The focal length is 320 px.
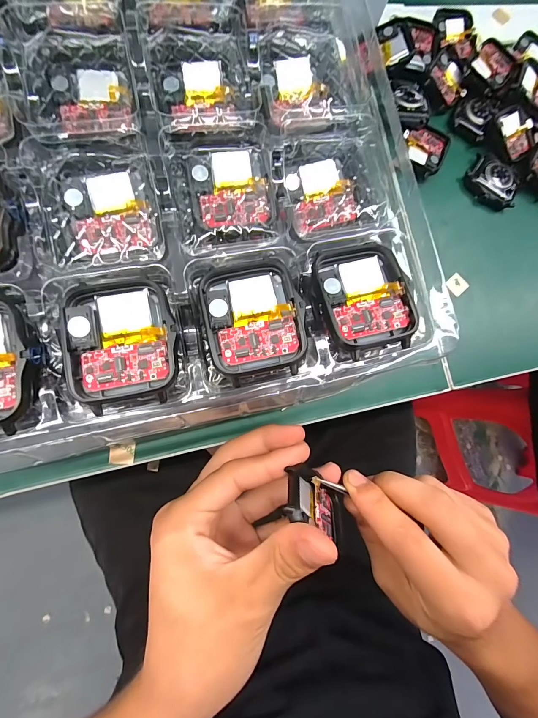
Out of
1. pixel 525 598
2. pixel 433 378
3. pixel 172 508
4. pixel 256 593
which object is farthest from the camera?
pixel 525 598

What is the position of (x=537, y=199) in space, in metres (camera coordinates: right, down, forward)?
(0.233, -0.138, 0.279)

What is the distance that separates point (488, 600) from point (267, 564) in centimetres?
11.2

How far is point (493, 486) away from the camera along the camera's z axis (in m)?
1.058

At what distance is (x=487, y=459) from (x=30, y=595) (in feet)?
4.762

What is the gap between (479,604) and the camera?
0.520 ft

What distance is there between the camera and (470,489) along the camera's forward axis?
87.7 cm

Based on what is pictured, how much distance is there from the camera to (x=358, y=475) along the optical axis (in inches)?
7.69

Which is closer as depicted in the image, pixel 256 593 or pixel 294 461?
pixel 256 593

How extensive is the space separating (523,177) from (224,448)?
32.6cm

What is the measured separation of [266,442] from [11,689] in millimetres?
1260

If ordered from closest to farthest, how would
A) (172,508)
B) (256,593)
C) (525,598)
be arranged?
(256,593), (172,508), (525,598)

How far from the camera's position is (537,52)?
293mm

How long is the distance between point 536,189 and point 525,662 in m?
0.361

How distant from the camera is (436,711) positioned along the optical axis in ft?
0.932

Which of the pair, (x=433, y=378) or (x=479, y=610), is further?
(x=433, y=378)

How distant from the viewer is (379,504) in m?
0.180

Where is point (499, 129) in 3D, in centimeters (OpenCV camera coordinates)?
(19.0, -18.9, 26.6)

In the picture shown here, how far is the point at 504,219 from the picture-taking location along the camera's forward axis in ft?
0.902

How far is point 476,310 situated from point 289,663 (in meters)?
0.328

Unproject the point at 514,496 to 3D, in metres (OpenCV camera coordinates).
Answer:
(0.612, 0.342, 0.802)

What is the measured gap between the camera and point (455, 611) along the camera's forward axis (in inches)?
6.22

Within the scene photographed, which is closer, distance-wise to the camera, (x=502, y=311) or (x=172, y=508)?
(x=172, y=508)
